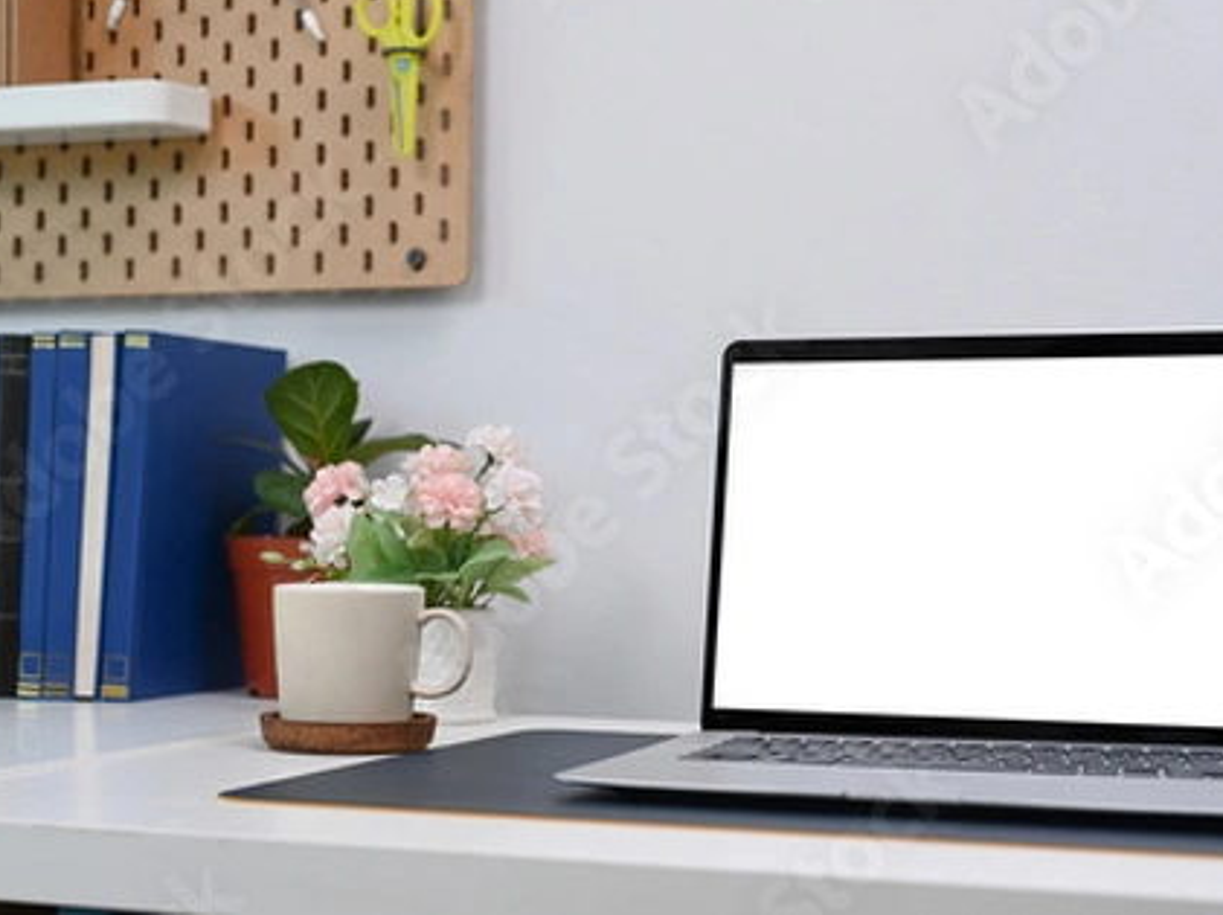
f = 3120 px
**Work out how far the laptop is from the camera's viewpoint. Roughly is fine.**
1.7m

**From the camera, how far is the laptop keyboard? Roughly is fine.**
1.6m

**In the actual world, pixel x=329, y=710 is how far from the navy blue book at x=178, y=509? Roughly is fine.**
0.4m

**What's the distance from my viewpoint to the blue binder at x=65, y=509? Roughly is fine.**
2.0m

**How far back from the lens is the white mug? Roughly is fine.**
1.7m

